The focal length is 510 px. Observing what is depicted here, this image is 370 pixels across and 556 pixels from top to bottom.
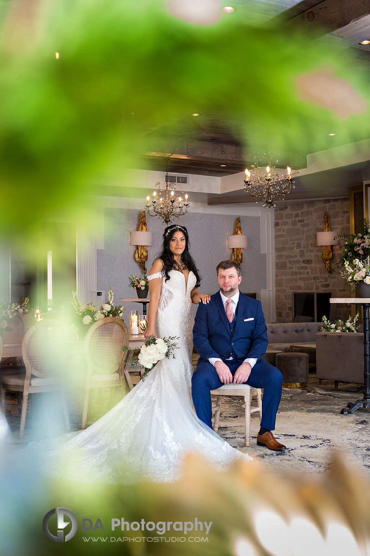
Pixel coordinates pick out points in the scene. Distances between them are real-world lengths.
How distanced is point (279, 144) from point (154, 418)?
8.97 ft

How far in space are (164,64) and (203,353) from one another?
10.5 ft

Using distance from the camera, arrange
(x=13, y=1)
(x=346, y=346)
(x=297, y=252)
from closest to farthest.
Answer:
(x=13, y=1), (x=346, y=346), (x=297, y=252)

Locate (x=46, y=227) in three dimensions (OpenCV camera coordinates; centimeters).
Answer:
(-8, -3, 29)

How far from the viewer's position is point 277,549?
36 cm

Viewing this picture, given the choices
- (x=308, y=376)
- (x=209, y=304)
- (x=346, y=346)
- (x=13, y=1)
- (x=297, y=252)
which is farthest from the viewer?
(x=297, y=252)

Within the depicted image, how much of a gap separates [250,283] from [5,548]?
404 inches

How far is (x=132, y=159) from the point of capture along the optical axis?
0.32 m

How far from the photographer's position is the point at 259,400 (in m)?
3.79

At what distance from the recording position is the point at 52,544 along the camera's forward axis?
363 mm

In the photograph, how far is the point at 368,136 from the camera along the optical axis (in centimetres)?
36

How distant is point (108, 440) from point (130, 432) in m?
0.22

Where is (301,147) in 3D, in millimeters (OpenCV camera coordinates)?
(80, -90, 350)

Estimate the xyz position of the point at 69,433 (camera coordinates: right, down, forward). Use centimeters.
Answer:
(-32, 43, 141)

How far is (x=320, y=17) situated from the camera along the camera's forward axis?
0.47 metres

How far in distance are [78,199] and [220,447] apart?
2034mm

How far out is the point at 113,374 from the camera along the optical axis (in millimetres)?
4047

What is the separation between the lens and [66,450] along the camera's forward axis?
2.44 meters

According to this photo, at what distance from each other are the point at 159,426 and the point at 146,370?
357 millimetres

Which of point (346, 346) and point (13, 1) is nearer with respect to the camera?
point (13, 1)

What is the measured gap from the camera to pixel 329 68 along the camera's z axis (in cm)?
32

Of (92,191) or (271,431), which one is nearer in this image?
(92,191)
